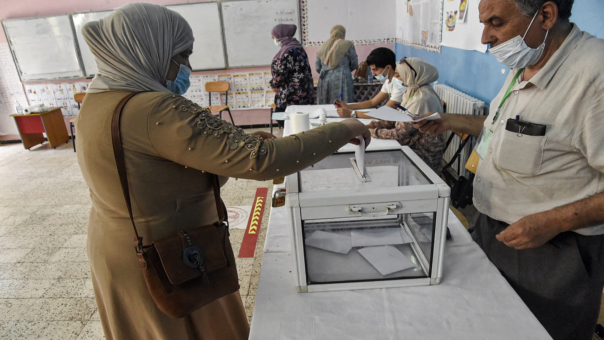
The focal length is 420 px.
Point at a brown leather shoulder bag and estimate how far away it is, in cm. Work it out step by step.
Location: (181, 253)
Opposite edges: (113, 116), (209, 302)
Span in the image = √((209 − 113)² + (302 − 116)²) = 209 px
Physical span ≈ 53.0 cm
Depth = focal length × physical span ÷ span in the image = 420 × 53.0 ÷ 209 = 106.5 cm
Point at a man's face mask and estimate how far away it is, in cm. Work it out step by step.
Location: (518, 51)
Opposite edges: (497, 58), (546, 38)
Span in the image = √((546 − 497)² + (58 − 38)²) = 53 px
Physical span ≈ 14.2 cm
Depth = focal length × physical span ÷ span in the image = 420 × 14.2 ÷ 53 = 112.5 cm
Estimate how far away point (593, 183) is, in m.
1.053
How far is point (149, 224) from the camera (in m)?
1.081
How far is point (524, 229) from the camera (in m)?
1.050
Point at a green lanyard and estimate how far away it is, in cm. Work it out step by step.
Location: (506, 93)
Opposite edges: (491, 124), (522, 68)
Span in the image = √((522 − 491)² + (124 − 68)²) = 64 px
Physical span ≈ 18.9 cm
Depth = focal length × physical span ÷ span in the image = 420 × 18.9 ÷ 64 = 124.0 cm
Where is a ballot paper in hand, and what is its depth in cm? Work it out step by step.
Location: (397, 115)
Opposite edges: (365, 113), (439, 117)
Span in the image = √((439 − 365)² + (117 − 113)²) = 74 px
Physical span ≈ 25.1 cm
Depth = focal length × physical span ÷ span in the image = 420 × 25.1 ÷ 74 = 142.5 cm
